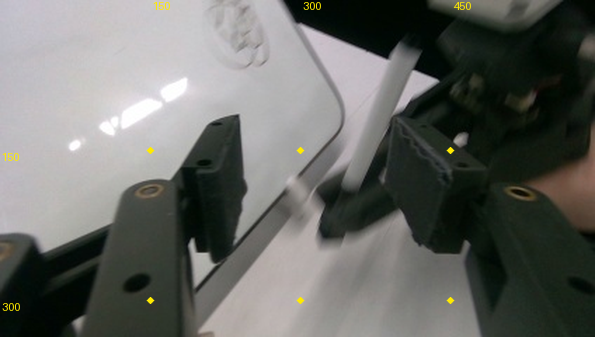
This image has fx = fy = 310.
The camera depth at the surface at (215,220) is 8.4cm.
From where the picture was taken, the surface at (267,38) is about 25.2cm away.
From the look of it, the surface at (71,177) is 15.2cm from the camera.
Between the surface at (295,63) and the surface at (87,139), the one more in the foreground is the surface at (87,139).
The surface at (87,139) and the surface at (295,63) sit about 17.2cm from each other.
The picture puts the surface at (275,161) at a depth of 23.5cm.
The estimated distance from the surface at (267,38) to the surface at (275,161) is 10.4cm.
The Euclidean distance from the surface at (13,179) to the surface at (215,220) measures 12.1cm.
